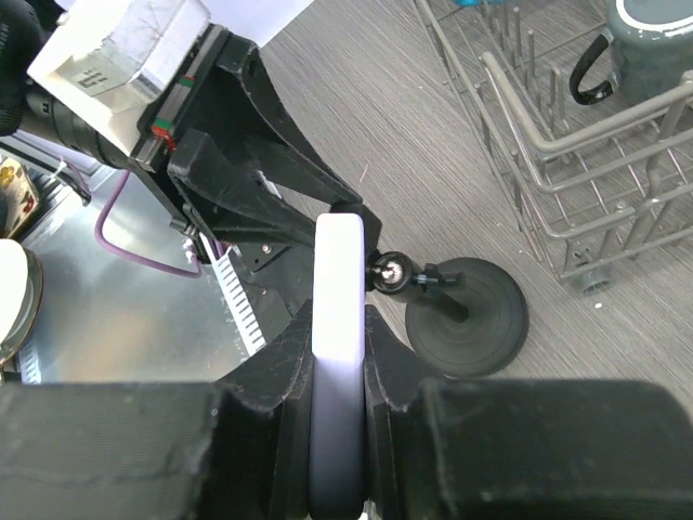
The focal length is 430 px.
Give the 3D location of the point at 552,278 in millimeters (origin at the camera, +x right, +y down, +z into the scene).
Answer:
(184, 18, 380)

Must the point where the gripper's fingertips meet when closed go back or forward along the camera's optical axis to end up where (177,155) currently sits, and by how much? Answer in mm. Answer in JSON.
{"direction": "forward", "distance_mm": 31}

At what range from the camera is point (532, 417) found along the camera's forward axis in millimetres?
32

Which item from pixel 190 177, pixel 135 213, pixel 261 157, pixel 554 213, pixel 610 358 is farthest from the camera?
pixel 135 213

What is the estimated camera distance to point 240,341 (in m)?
0.500

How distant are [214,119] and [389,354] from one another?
0.537 feet

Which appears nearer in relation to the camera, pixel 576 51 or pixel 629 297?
pixel 629 297

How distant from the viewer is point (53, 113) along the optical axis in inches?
8.15

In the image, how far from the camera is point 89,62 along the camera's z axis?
0.141 meters

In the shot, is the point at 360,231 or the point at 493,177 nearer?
the point at 360,231

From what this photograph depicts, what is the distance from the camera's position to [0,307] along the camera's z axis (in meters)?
0.658

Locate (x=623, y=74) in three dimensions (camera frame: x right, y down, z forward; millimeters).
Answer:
(215, -145, 328)

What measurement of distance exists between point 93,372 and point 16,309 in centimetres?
17.3

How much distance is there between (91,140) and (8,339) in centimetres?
59.1

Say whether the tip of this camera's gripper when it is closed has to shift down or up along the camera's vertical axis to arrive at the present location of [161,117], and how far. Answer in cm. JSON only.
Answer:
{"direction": "up", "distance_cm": 8.0}

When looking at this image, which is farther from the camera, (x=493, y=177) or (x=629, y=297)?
(x=493, y=177)

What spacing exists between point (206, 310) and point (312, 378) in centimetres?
48.0

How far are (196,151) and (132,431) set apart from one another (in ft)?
0.554

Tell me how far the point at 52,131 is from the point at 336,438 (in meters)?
0.223

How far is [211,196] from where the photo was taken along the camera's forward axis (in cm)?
19.8

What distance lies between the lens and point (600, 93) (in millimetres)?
362

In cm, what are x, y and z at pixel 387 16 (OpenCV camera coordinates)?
(5.2, -32.6, 56.5)

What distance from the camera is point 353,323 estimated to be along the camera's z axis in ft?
0.317

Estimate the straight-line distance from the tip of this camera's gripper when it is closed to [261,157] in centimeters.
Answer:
13.2

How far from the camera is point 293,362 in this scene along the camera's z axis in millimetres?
89

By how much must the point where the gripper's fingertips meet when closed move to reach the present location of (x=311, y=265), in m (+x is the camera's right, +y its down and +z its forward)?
(-0.040, -0.011, 0.342)

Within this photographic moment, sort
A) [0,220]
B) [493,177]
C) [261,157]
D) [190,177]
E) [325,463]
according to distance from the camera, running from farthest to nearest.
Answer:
[0,220] → [493,177] → [261,157] → [190,177] → [325,463]
